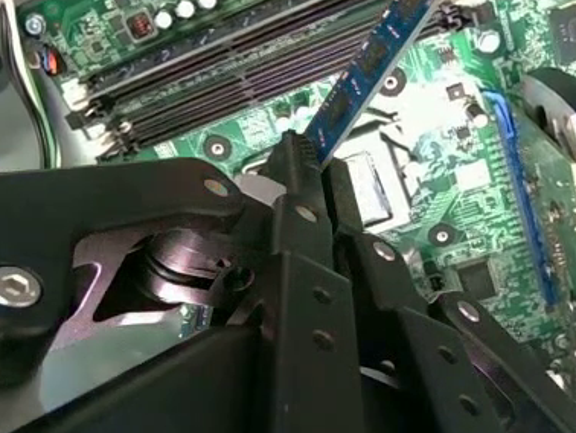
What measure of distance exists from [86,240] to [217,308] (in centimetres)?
3.6

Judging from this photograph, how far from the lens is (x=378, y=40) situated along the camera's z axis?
162 millimetres

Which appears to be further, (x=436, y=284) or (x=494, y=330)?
(x=436, y=284)

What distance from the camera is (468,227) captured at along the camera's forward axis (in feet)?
0.886

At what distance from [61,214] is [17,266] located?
0.014 metres

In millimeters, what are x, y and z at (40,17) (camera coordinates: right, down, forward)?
(-95, -76, 226)

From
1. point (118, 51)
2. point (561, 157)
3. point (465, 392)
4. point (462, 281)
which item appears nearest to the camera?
point (465, 392)

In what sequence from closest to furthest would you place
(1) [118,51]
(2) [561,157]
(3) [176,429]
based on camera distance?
(3) [176,429]
(2) [561,157]
(1) [118,51]

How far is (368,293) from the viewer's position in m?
0.116

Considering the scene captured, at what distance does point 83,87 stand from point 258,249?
138 millimetres

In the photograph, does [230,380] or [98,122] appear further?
[98,122]

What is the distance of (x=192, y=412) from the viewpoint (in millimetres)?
73

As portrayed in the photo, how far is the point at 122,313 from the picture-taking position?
0.106 meters

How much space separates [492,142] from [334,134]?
0.366 feet

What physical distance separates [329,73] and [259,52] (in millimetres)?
28

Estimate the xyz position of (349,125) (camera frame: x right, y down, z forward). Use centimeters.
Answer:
(1.6, -2.4, 16.2)

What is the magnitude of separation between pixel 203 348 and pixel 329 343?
18 millimetres

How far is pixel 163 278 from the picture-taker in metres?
0.113

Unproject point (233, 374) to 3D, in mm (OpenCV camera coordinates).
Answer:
(-7, 21, 82)

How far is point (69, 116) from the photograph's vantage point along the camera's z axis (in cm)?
22.8

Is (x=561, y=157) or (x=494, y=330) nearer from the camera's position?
(x=494, y=330)

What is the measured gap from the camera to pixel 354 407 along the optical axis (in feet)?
0.251

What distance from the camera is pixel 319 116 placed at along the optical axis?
0.573 feet
